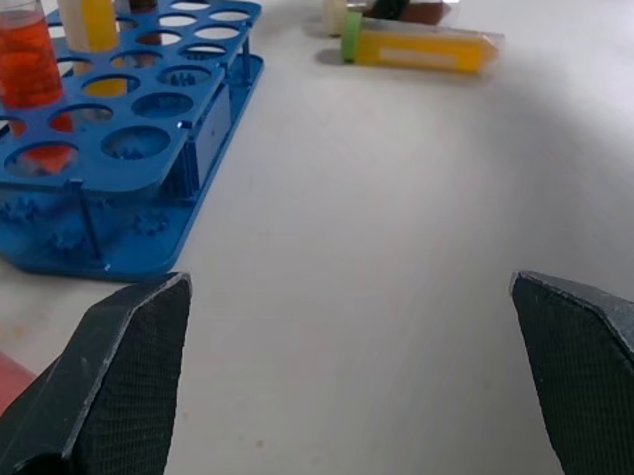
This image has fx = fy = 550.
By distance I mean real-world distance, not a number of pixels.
- Measure how far the spot at pixel (573,338) and the spot at pixel (380,301) are from each other. A rough figure will do.
- 13 centimeters
- Determine whether the spot at pixel (310,370) or the spot at pixel (347,60) is closer to the camera.
- the spot at pixel (310,370)
- Which has more distance from the camera: the spot at pixel (590,178) or the spot at pixel (380,301)?
- the spot at pixel (590,178)
- Camera-to-spot at pixel (573,338) range? A rough figure will do.
- 8 centimeters
